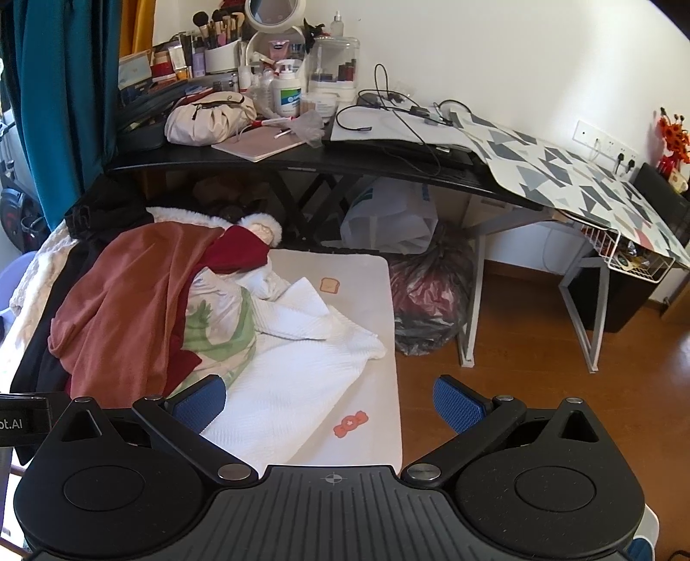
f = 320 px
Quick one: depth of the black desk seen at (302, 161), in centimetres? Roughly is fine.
67cm
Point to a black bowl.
I don't see the black bowl anywhere in the frame.
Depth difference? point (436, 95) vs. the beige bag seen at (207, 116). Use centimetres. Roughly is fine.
28cm
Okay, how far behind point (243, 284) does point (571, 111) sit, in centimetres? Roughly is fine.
22cm
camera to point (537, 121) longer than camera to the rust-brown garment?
yes
